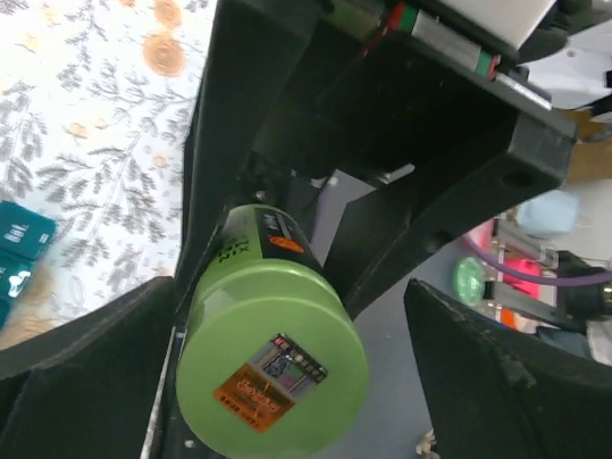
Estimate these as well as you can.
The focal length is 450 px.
Please report the distance between the lens and the cap seen at x=270, y=380. Use inches. Round it. 4
Along the viewing direction, how far away is the surface at x=309, y=85? Use inches. Round it. 5
Tell me whether the surface at x=195, y=186 is closer to the camera than the surface at x=81, y=26. Reply YES or NO. YES
